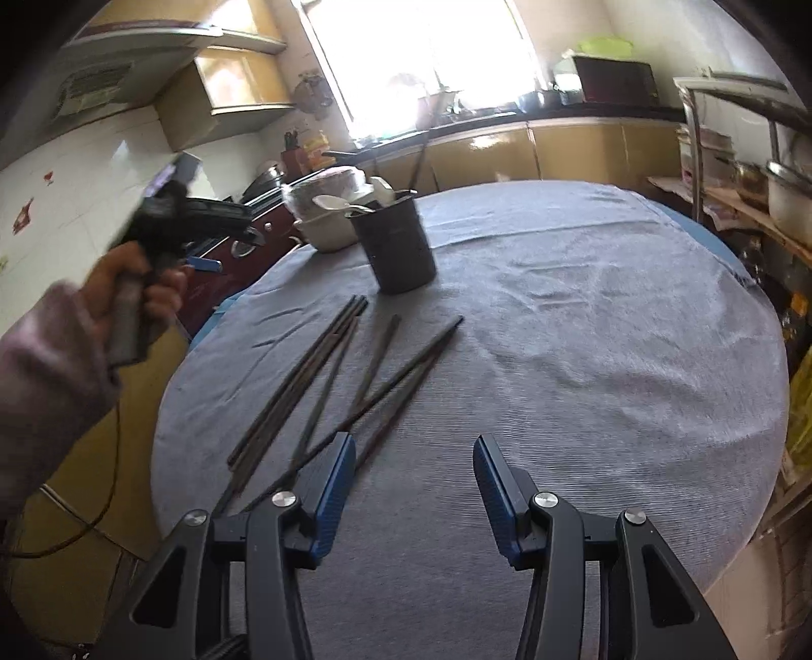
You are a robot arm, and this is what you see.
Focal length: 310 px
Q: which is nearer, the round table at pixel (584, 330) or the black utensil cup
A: round table
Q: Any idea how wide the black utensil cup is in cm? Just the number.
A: 6.9
